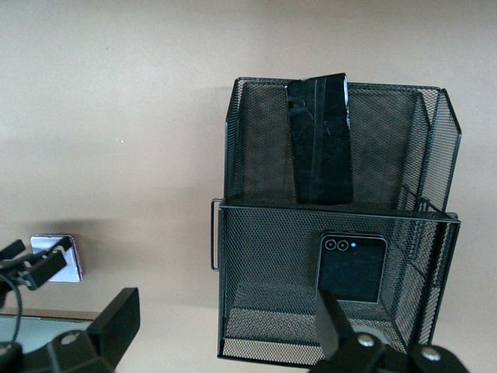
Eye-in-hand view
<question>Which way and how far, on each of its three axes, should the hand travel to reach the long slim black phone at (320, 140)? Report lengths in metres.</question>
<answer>right: 0.096, up: 0.093, forward: 0.205</answer>
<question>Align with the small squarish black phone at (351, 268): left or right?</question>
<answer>right</answer>
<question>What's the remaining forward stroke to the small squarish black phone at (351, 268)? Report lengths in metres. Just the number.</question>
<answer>0.165</answer>
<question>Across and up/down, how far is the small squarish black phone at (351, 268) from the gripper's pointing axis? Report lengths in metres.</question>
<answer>right: 0.125, down: 0.050</answer>
